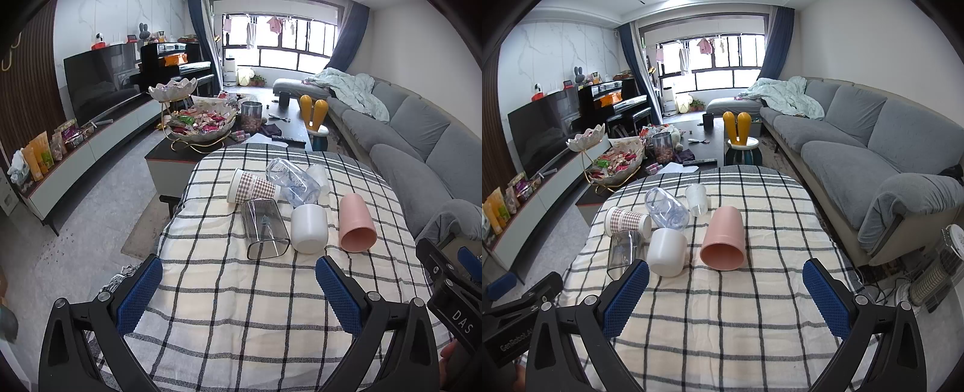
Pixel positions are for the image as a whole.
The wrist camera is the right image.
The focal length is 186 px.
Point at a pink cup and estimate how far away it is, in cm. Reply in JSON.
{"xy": [724, 239], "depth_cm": 27.8}
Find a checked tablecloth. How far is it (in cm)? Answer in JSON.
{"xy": [723, 316], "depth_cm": 24.7}
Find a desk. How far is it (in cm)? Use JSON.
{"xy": [753, 316], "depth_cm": 24.4}
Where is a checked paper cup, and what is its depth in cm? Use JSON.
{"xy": [627, 221], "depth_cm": 34.2}
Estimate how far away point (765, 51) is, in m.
2.33
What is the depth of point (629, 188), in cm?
54.3
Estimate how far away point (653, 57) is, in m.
2.94
